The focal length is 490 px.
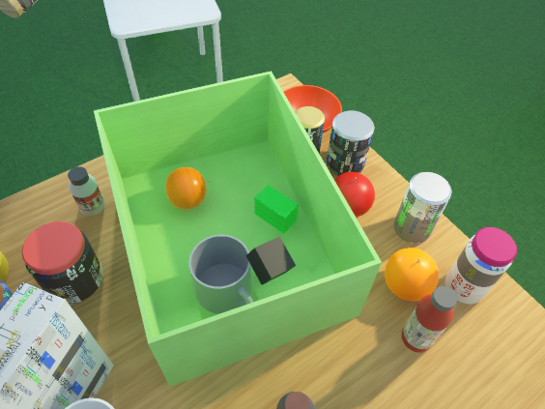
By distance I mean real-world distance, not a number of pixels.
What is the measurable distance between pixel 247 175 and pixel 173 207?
0.150 m

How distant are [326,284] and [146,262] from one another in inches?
13.16

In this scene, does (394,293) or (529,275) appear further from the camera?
(529,275)

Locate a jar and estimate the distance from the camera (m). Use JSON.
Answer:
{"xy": [481, 264], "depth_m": 0.684}

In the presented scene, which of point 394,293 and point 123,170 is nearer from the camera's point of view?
point 394,293

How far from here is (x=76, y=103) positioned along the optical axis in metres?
2.287

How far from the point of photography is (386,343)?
736 millimetres

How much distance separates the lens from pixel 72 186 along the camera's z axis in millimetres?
803

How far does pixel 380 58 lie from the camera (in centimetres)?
254.4

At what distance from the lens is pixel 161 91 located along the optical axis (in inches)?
92.60

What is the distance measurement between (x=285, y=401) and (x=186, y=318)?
9.12 inches

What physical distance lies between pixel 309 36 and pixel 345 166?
194.7cm

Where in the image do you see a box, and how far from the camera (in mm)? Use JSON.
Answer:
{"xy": [275, 209], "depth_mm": 812}

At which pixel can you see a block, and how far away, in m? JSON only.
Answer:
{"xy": [271, 260], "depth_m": 0.685}

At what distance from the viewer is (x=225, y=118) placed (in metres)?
0.880

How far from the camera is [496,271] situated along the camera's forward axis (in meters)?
0.681

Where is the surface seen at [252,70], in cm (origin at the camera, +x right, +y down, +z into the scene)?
(-10.1, -68.4, 246.2)

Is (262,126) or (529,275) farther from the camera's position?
(529,275)

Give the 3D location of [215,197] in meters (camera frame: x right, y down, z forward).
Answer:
(-0.103, -0.012, 0.884)

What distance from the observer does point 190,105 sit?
82.7 centimetres
